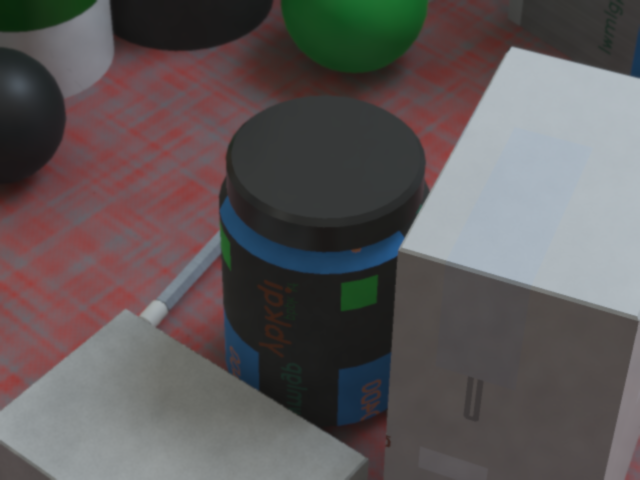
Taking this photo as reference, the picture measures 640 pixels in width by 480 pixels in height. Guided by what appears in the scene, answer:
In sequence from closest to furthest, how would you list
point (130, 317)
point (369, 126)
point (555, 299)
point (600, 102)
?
1. point (555, 299)
2. point (600, 102)
3. point (369, 126)
4. point (130, 317)

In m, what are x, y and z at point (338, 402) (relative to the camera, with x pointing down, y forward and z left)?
(0.057, 0.551, -0.007)

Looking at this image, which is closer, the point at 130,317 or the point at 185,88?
the point at 130,317

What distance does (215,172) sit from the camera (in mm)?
668

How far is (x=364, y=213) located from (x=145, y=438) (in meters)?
0.110

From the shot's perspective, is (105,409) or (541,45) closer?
(105,409)

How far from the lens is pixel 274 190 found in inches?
19.89

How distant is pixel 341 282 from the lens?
50.9 cm

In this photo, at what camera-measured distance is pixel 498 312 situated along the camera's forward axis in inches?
16.31

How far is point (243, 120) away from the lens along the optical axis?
693 millimetres

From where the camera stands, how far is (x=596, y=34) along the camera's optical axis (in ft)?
2.319

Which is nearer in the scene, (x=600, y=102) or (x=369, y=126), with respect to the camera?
(x=600, y=102)

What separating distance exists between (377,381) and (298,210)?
8.4 cm

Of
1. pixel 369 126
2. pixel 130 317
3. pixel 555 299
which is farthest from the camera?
pixel 130 317

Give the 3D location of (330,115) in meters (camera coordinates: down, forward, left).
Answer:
(-0.042, 0.533, -0.004)

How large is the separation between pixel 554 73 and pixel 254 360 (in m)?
0.153

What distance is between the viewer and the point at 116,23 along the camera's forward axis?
0.732m

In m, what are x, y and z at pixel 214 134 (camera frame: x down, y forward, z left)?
(-0.046, 0.686, 0.046)

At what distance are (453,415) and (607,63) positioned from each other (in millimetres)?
306

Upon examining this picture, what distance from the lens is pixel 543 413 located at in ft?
1.421

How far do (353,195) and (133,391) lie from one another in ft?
0.358

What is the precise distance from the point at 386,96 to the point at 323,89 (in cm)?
2.9

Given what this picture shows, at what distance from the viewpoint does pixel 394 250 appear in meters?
0.512
